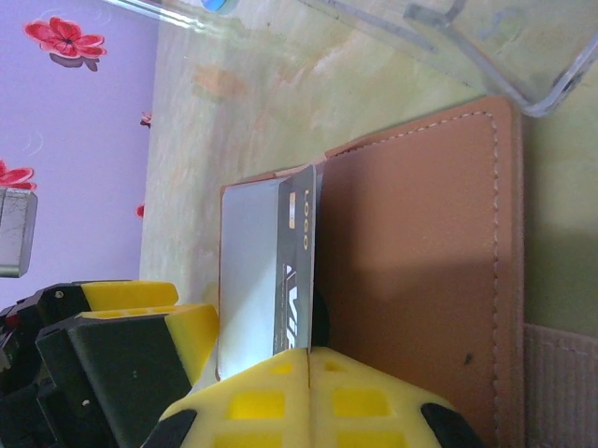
Depth reading at the holder at 411,280?
1. 0.149 metres 2. 0.085 metres
Answer: 2. 0.085 metres
Which is further off, the spot at pixel 471,167 or the card at 297,271?
1. the spot at pixel 471,167 2. the card at 297,271
Answer: 2. the card at 297,271
What is the distance between the camera and the spot at pixel 2,224?
1. 0.162 metres 2. 0.078 metres 3. 0.037 metres
Answer: 1. 0.162 metres
How much distance lies between the spot at pixel 479,37 and the holder at 411,280, point to point?
1. 0.011 metres 2. 0.019 metres 3. 0.056 metres 4. 0.033 metres
Answer: 3. 0.056 metres
the depth at the spot at pixel 447,132?
1. 0.034 metres 2. 0.079 metres 3. 0.022 metres 4. 0.052 metres
Answer: 2. 0.079 metres
